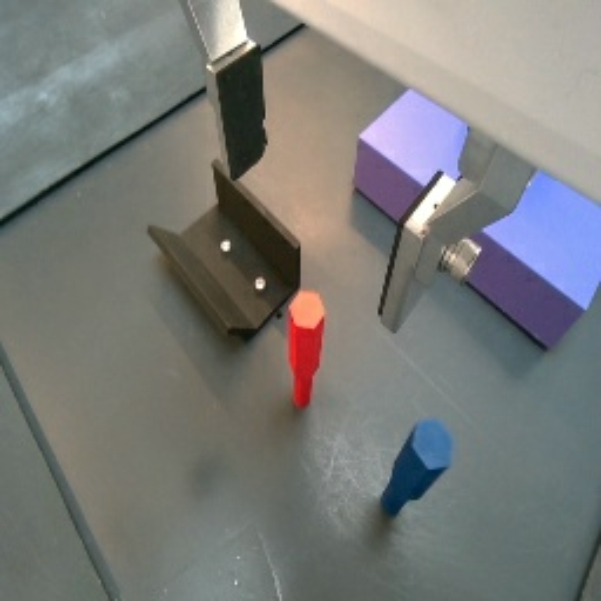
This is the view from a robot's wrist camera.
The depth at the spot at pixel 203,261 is 36.6 centimetres.
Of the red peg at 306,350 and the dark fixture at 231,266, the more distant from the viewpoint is the dark fixture.
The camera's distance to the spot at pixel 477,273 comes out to 34.7 centimetres.
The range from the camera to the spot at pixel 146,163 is 43.9 centimetres.
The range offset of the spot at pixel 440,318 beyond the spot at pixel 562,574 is 9.0 centimetres.
